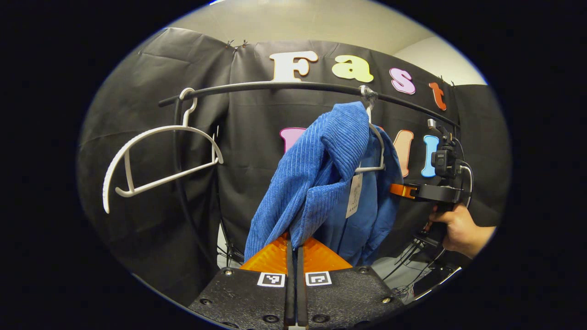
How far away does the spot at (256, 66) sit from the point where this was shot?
66 cm
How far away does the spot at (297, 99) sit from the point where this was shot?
64 cm
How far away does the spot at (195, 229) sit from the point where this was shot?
26 cm
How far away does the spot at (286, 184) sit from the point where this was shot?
12 cm
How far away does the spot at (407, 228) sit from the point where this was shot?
63 cm
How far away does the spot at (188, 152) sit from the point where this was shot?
49 cm
